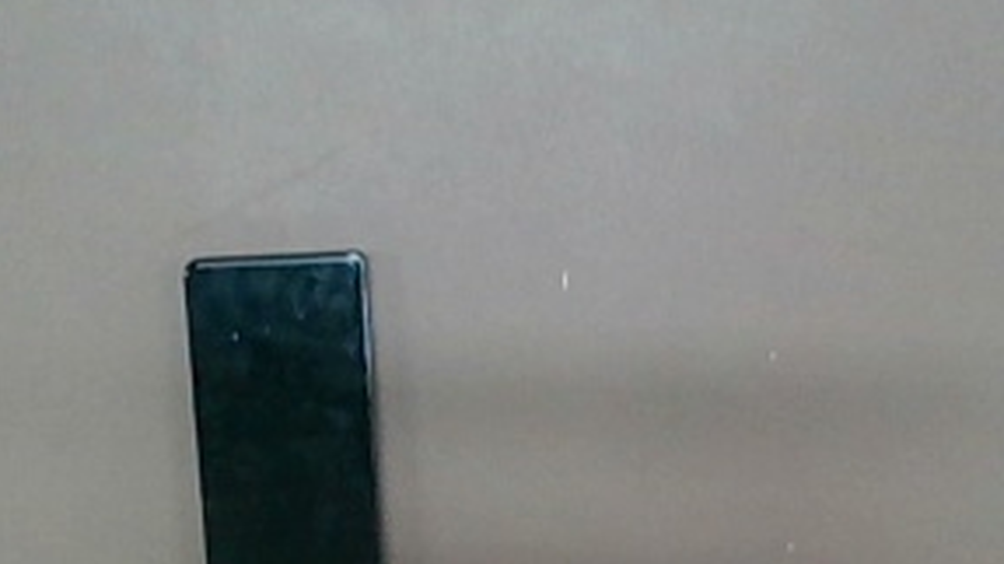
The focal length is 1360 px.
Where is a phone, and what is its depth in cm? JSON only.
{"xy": [278, 324], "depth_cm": 54.2}
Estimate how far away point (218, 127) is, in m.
0.538
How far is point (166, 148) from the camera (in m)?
0.539
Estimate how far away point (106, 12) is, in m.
0.529
